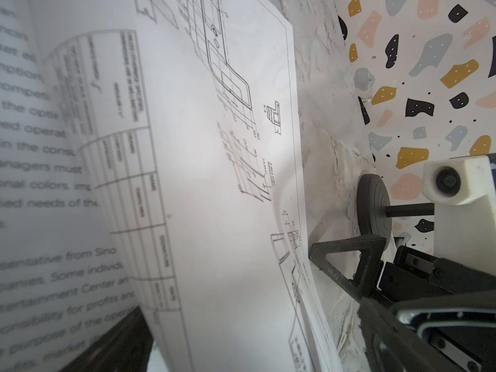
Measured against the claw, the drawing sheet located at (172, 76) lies left.
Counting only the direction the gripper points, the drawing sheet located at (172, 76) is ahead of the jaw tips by 0.043 m.
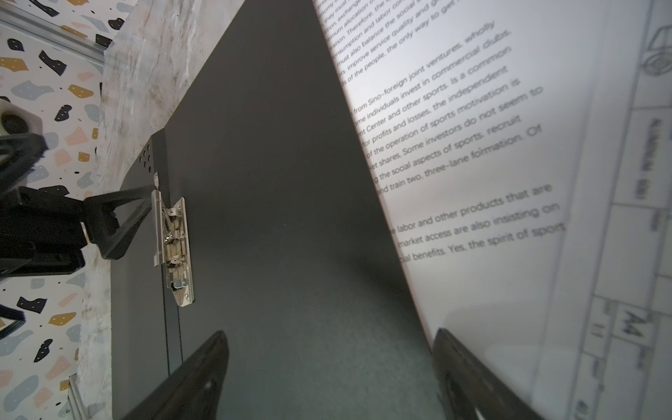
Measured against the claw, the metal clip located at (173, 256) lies left.
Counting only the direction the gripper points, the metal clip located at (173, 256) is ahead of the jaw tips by 0.131 m.
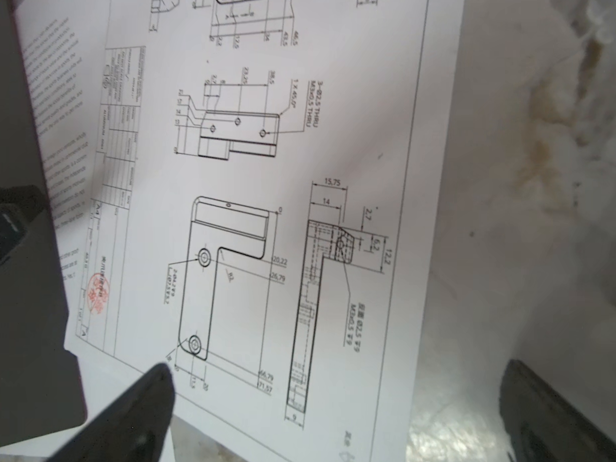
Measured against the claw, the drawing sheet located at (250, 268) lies left.
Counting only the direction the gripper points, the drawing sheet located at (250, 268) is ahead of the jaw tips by 0.054 m.
